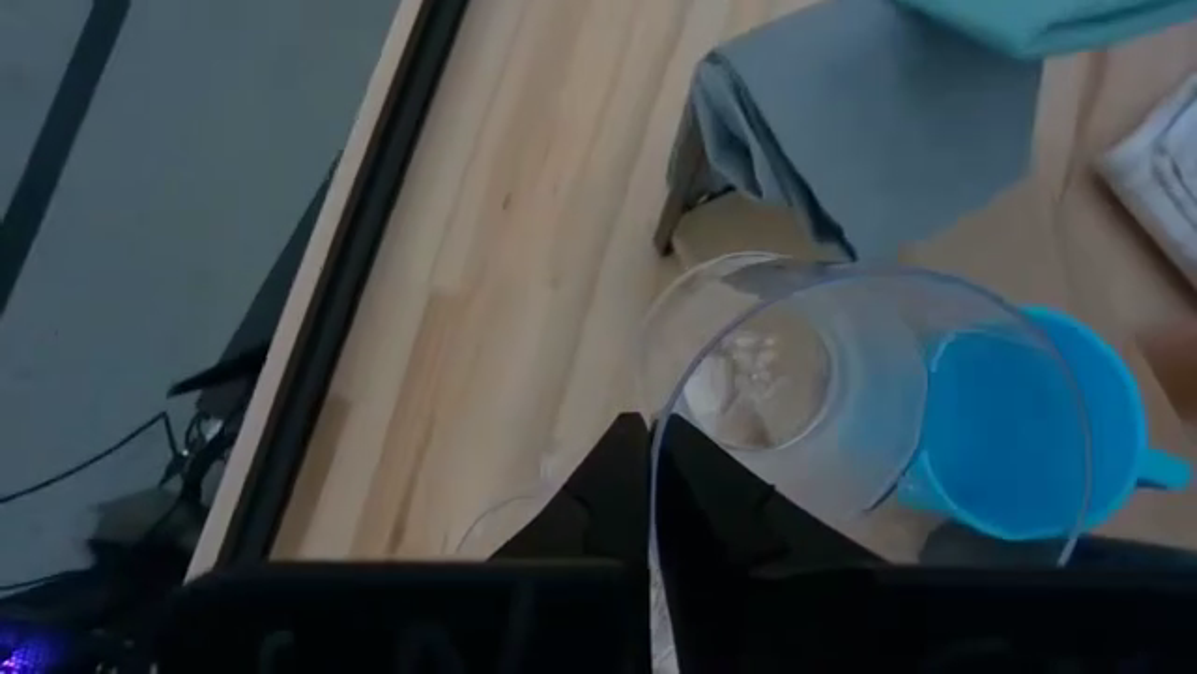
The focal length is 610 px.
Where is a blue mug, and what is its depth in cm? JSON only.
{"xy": [1003, 474], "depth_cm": 22.2}
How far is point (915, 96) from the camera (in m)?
0.184
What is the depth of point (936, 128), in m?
0.189
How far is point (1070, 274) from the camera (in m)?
0.362
